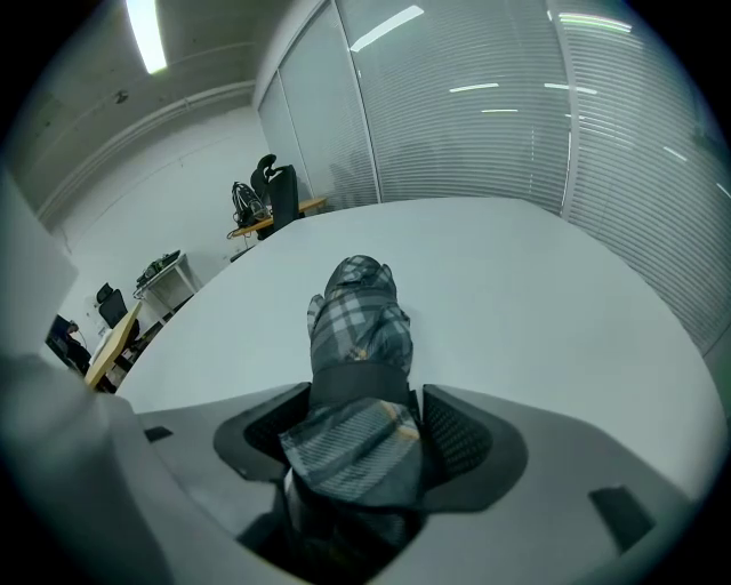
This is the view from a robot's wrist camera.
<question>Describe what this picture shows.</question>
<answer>A gripper holds a folded plaid fabric item over a white table in an office-like room with glass partitions and blinds.</answer>
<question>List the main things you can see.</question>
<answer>Gripper, plaid fabric item, white table, chairs, desks, backpack, blinds, ceiling light</answer>
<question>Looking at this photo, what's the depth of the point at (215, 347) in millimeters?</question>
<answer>187</answer>
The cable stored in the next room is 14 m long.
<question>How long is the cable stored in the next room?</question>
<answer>The cable is 14 m long.</answer>
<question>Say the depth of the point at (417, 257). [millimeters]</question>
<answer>262</answer>
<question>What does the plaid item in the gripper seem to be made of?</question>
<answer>It seems to be made of fabric.</answer>
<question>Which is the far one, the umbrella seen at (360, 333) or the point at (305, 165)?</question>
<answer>point at (305, 165)</answer>
